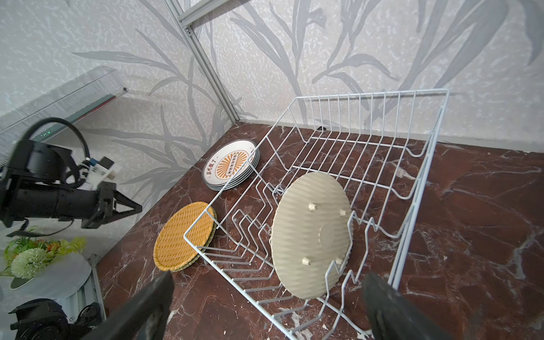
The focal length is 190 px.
Which is farther from the spot the photo was taken from, the point at (255, 99) or the rack near (367, 230)?
Answer:
The point at (255, 99)
the depth at the point at (463, 326)?
Answer:
Roughly 240mm
How far does the point at (325, 253) lie from the point of view of this shot?
Answer:
Roughly 284mm
Report the point-to-point distance between the point at (463, 326) and the point at (325, 253).
Answer:
Roughly 179mm
Looking at this photo, what's the depth of the point at (160, 263)?
Answer:
Roughly 462mm
Depth estimate for the point at (176, 20), please.
Answer:
Roughly 685mm
Is the point at (295, 258) nearer to the camera than the point at (252, 104), or the other way round?
Answer:
The point at (295, 258)
